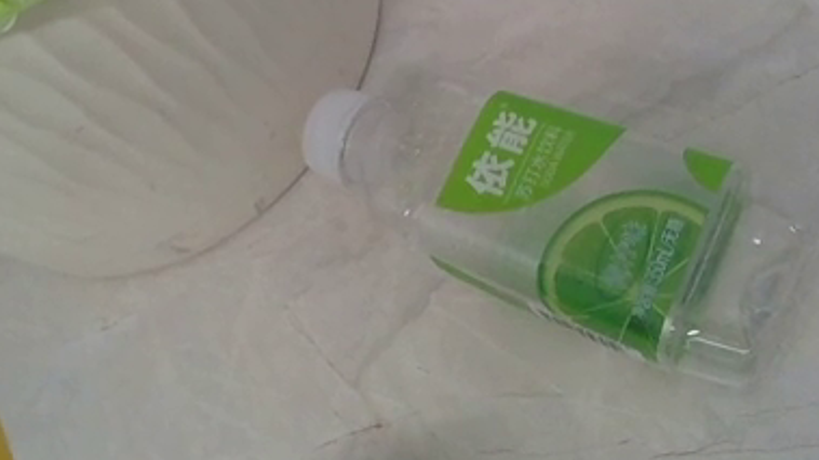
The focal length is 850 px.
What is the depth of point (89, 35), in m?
0.221
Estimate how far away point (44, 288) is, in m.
0.359
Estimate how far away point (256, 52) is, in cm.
27.7
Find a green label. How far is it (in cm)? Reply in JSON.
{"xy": [526, 152], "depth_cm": 24.0}
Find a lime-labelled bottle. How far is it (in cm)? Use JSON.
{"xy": [627, 238], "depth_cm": 21.9}
